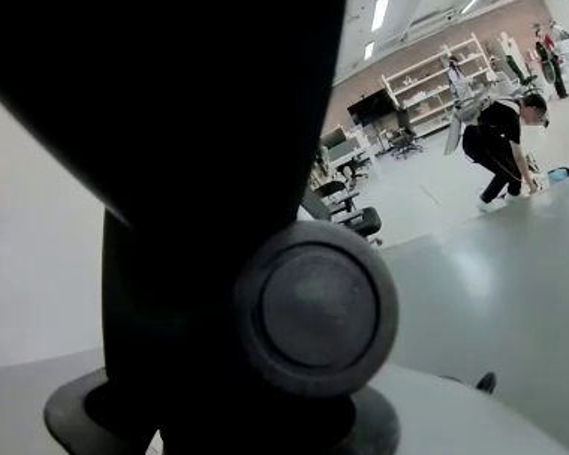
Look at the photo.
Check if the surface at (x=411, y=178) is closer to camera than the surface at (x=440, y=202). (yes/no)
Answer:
No.
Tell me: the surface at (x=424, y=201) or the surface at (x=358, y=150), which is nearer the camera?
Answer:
surface at (x=424, y=201)
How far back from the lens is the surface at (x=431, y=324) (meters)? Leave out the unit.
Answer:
1.04
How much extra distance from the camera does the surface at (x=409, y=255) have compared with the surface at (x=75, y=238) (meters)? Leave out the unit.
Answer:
1.08
